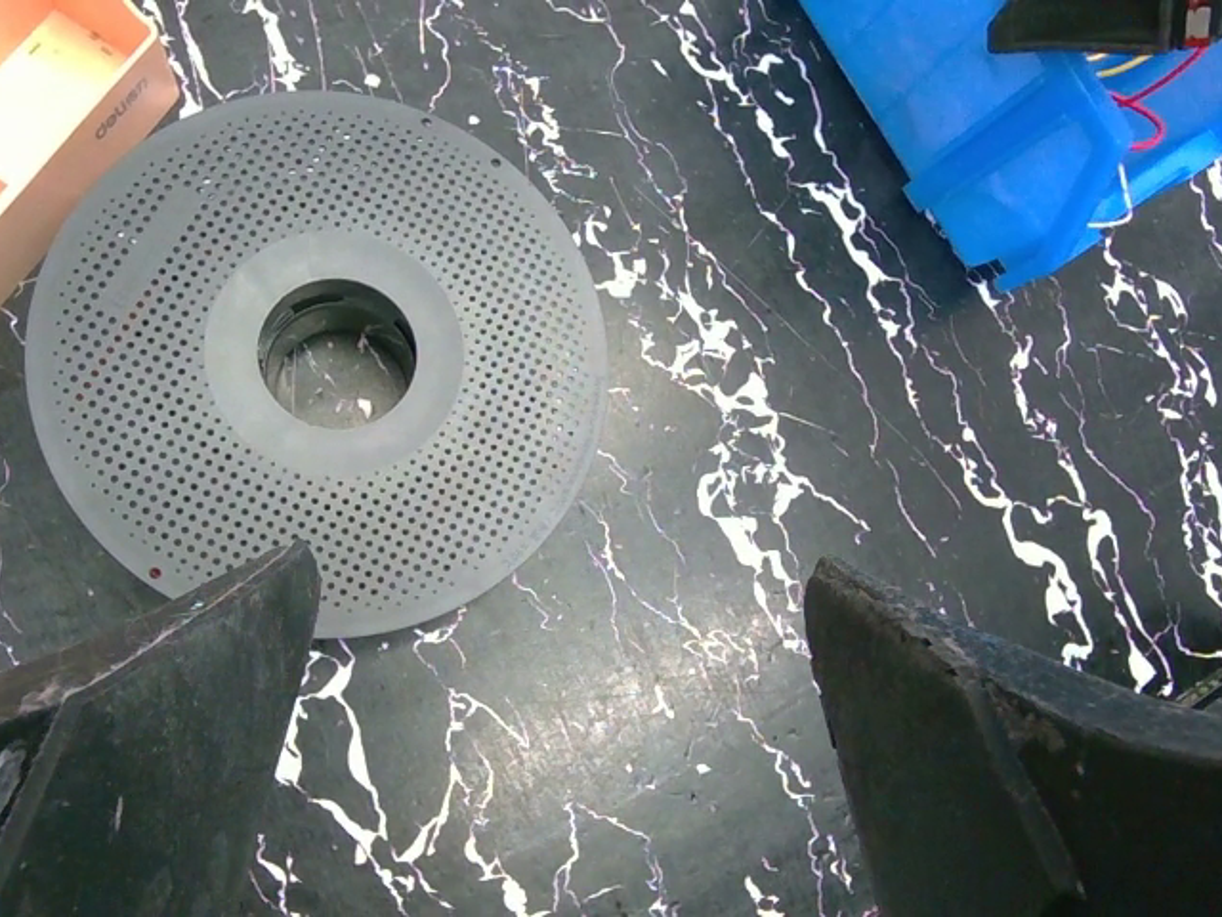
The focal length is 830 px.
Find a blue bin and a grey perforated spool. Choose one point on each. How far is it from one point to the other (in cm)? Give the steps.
Blue bin: at (1007, 128), depth ≈ 36.6 cm
Grey perforated spool: at (298, 190), depth ≈ 29.8 cm
Offset across the image ≈ 29.9 cm
Depth offset = 36.6 - 29.8 = 6.8 cm
Distance = √(offset across the image² + depth offset²) = √(29.9² + 6.8²) = 30.7 cm
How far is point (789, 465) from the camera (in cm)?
40.1
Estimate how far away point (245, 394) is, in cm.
28.2
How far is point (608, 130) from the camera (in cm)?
40.4
